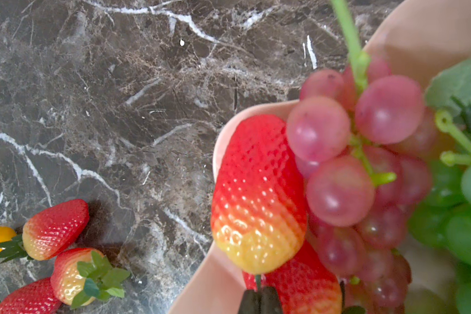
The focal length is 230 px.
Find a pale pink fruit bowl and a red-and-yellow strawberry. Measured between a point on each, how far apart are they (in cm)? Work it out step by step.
Pale pink fruit bowl: pixel (453, 19), depth ≈ 9.0 cm
Red-and-yellow strawberry: pixel (84, 278), depth ≈ 17.6 cm
Difference across the image ≈ 24.6 cm
Depth difference = 17.6 - 9.0 = 8.6 cm
Total distance = sqrt(difference across the image^2 + depth difference^2) = sqrt(24.6^2 + 8.6^2) = 26.1 cm
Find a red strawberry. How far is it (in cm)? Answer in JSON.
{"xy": [26, 309], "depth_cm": 19.2}
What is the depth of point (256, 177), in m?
0.087
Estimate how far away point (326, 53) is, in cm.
17.1
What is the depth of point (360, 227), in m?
0.089
